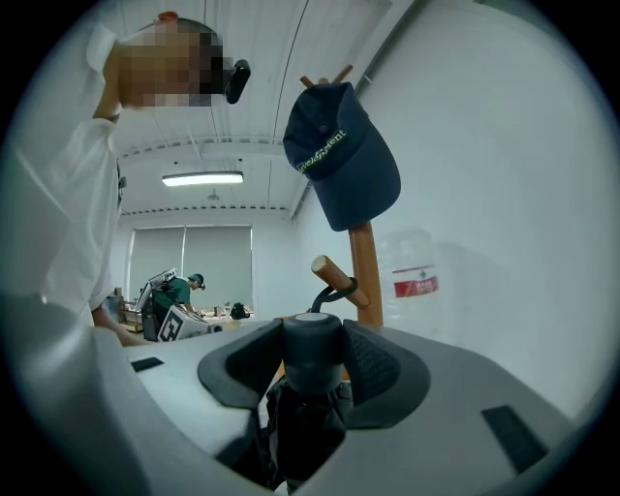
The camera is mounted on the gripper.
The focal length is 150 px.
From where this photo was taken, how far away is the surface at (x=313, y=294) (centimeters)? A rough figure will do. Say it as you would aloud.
Two hundred forty centimetres

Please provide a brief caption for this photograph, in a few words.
Navy cap hanging on a wooden rack

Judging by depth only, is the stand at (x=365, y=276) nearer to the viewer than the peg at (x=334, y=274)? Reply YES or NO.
NO

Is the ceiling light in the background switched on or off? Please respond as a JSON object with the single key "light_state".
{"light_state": "on"}

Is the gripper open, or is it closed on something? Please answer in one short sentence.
The gripper is closed on a dark, rounded object.

